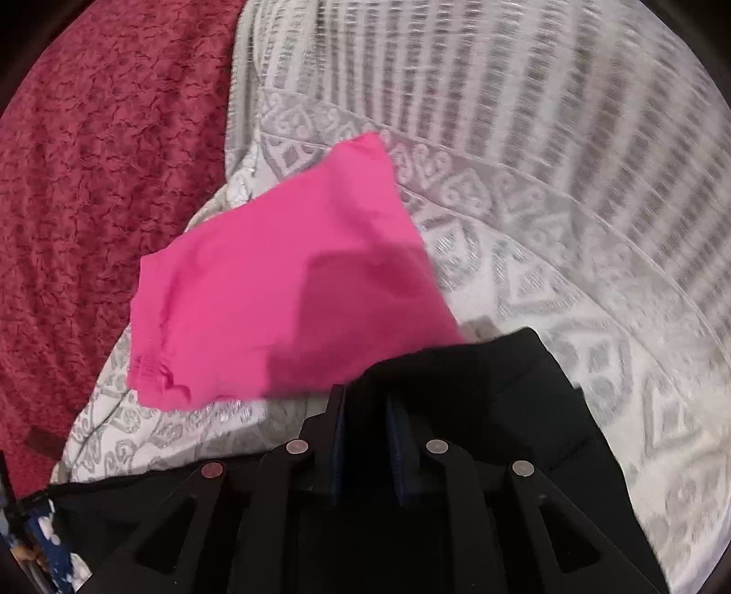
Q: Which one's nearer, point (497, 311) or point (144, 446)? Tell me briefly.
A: Point (497, 311), I think.
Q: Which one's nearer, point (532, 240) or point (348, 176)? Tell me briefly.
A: Point (532, 240), I think.
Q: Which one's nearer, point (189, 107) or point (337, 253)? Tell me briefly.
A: Point (337, 253), I think.
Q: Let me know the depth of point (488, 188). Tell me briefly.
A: That's 6.2 in.
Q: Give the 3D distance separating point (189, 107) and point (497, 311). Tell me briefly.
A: Approximately 13.1 in.
